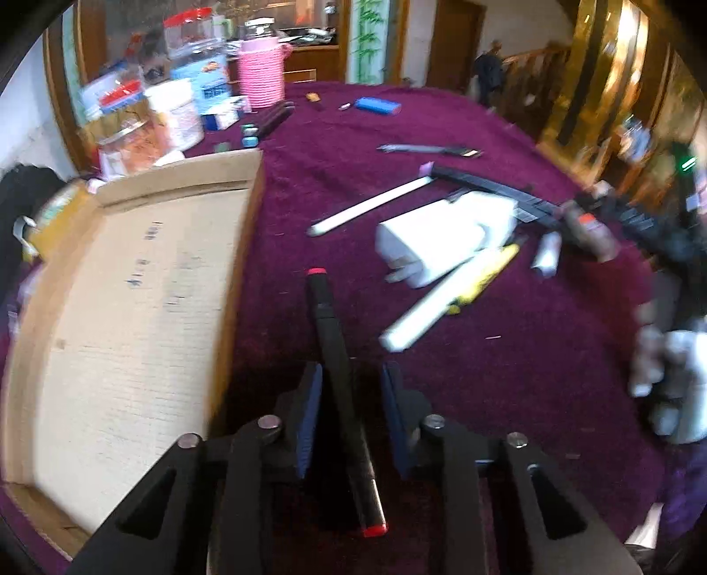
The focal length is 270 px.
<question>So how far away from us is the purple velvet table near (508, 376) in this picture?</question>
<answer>I'd estimate 5.5 in.</answer>
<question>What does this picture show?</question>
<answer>A robot gripper is held over a cloth-covered table with a shallow cardboard box, pens and other small items on it.</answer>
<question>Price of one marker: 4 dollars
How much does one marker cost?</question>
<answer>4 dollars</answer>
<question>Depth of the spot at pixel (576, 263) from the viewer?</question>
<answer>The spot at pixel (576, 263) sits about 8.0 in away.</answer>
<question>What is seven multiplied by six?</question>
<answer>Forty-two</answer>
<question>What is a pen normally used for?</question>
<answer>Writing or drawing</answer>
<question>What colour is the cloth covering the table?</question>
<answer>Purple</answer>
